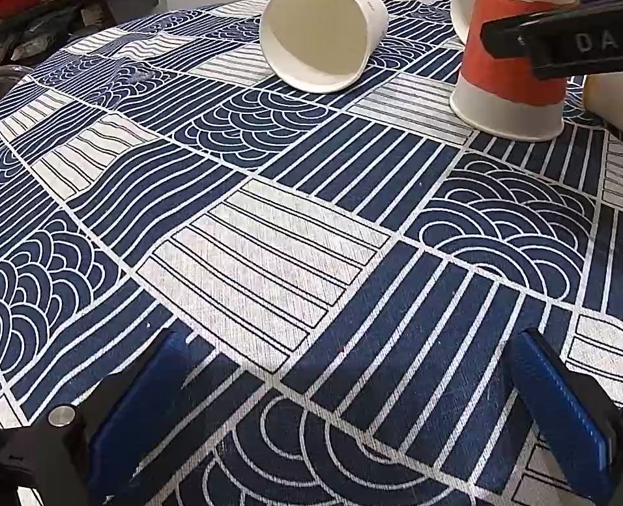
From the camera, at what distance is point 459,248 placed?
0.480 ft

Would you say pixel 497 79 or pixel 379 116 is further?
pixel 379 116

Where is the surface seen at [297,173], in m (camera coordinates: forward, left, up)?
(0.186, 0.007, 0.037)

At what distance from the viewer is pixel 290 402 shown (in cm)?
11.2

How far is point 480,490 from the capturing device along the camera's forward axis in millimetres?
87

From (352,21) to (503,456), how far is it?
23.2 centimetres

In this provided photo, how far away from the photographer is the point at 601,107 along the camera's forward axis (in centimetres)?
18.7

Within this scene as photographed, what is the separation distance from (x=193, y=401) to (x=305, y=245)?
0.072 m

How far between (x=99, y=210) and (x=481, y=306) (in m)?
0.176

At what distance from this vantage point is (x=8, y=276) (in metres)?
0.154

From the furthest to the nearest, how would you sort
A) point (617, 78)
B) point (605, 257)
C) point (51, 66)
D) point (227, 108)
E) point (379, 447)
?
point (51, 66)
point (227, 108)
point (617, 78)
point (605, 257)
point (379, 447)

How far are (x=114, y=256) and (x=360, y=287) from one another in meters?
0.104

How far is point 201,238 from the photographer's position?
16.0 centimetres

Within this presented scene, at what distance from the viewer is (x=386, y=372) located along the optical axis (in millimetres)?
116

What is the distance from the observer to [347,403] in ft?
0.361

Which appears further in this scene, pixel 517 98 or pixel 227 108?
pixel 227 108

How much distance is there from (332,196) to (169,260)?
0.241 ft

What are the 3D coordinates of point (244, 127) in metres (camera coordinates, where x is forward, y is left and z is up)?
(0.219, 0.039, 0.070)

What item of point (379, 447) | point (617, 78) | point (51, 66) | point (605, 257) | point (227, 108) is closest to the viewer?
point (379, 447)

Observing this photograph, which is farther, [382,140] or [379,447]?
[382,140]

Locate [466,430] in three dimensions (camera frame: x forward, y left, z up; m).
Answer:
(0.100, -0.043, -0.052)

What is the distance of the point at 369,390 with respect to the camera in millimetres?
112

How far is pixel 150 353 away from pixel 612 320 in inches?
5.89
